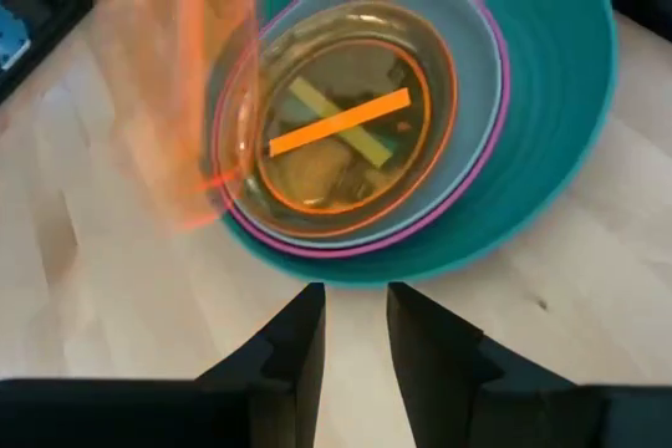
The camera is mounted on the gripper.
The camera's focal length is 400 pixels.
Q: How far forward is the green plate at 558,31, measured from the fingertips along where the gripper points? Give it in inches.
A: 5.8 inches
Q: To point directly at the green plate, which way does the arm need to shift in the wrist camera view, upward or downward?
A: up
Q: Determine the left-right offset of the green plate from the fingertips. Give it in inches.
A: right by 4.8 inches
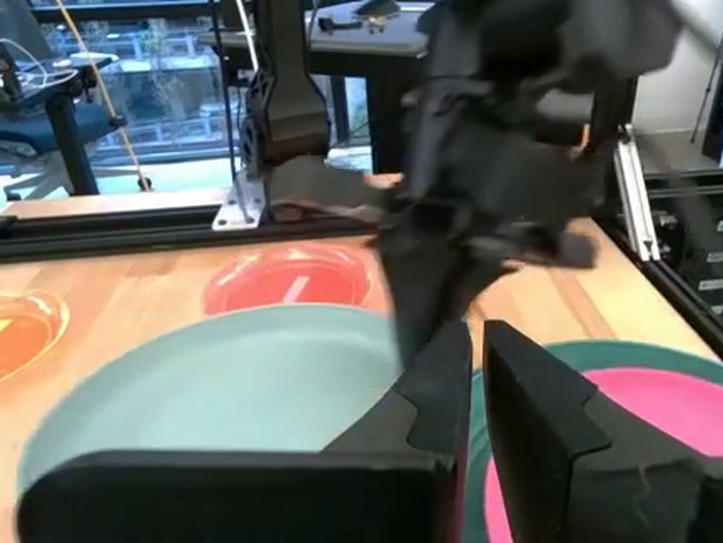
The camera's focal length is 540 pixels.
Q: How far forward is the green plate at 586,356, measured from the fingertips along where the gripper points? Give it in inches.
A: 8.9 inches
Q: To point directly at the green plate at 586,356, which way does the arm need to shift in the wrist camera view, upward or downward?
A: down
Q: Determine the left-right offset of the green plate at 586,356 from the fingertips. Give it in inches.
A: right by 4.0 inches
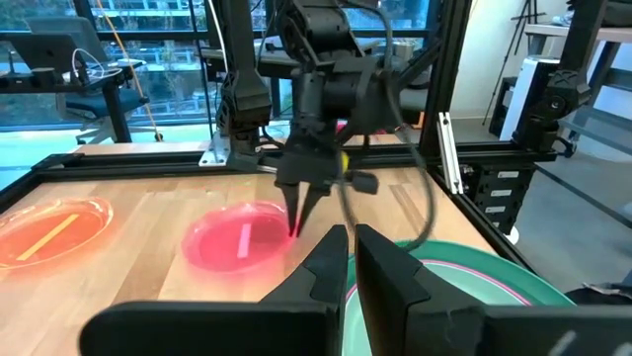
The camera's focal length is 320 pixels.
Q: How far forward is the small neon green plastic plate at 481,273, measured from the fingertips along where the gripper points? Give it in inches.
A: 8.1 inches
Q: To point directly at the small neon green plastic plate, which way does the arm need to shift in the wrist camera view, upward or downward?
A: down
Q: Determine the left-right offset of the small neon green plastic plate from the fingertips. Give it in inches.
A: right by 6.8 inches
